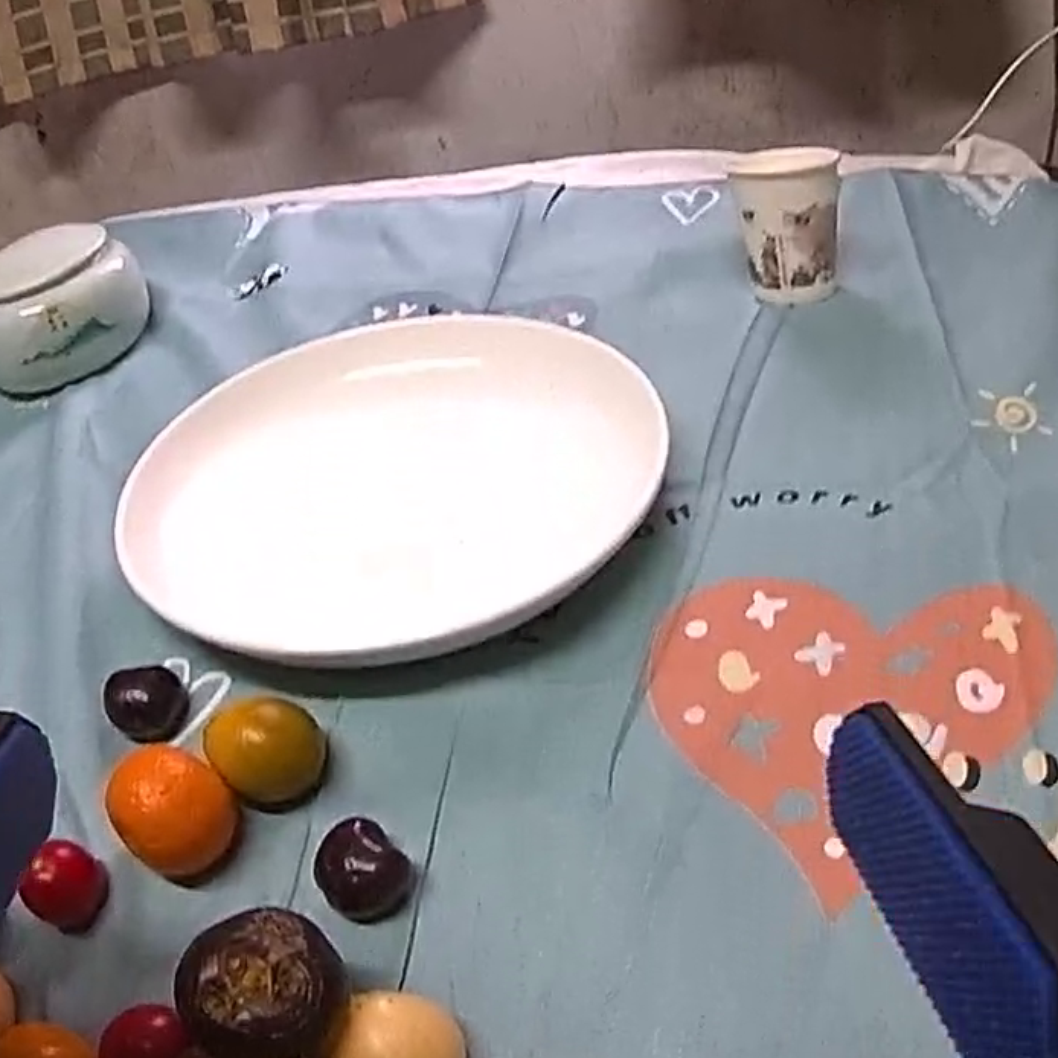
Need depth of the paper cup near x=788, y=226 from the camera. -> 49.5 centimeters.
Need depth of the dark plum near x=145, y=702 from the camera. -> 34.2 centimeters.
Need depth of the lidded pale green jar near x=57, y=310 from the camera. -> 57.6 centimeters.
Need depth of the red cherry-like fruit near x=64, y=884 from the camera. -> 27.1 centimeters.
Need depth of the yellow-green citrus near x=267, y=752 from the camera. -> 30.2 centimeters.
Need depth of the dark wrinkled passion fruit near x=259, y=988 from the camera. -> 20.3 centimeters.
